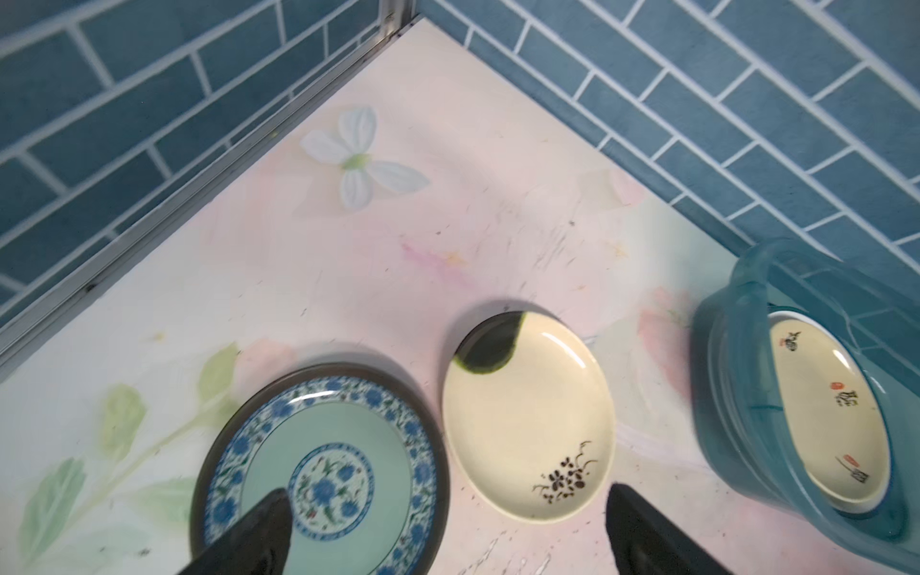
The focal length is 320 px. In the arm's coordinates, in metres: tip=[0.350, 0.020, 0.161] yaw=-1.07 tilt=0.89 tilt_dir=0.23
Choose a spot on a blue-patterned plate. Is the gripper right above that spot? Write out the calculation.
Blue-patterned plate: at (333, 436)
Spot straight below the gripper: (383, 463)
Offset right in the picture ≈ -0.036 m
Offset up in the picture ≈ 0.016 m
Picture right, in the arm's axes = (cos(yaw), sin(yaw)) = (cos(-1.07), sin(-1.07)) = (0.480, -0.877)
Picture up, in the arm's axes = (-sin(yaw), cos(yaw)) = (0.877, 0.480)
Move = offset right × picture right + offset up × picture up = -0.036 × (0.480, -0.877) + 0.016 × (0.877, 0.480) = (-0.003, 0.039) m
Goal = tip + move = (0.350, 0.020) + (-0.003, 0.039) = (0.347, 0.059) m
Length of the move = √((-0.003)² + 0.039²) = 0.039 m
Lined up (within 0.02 m)? 0.039 ≥ 0.02, so no
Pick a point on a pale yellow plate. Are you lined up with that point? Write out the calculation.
Pale yellow plate: at (528, 414)
Spot straight below the gripper: (383, 463)
Offset right in the picture ≈ 0.119 m
Offset up in the picture ≈ 0.033 m
Picture right, in the arm's axes = (cos(yaw), sin(yaw)) = (cos(-1.07), sin(-1.07)) = (0.480, -0.877)
Picture up, in the arm's axes = (-sin(yaw), cos(yaw)) = (0.877, 0.480)
Move = offset right × picture right + offset up × picture up = 0.119 × (0.480, -0.877) + 0.033 × (0.877, 0.480) = (0.086, -0.089) m
Goal = tip + move = (0.350, 0.020) + (0.086, -0.089) = (0.436, -0.069) m
Length of the move = √(0.086² + (-0.089)²) = 0.124 m
Lined up (within 0.02 m)? 0.124 ≥ 0.02, so no
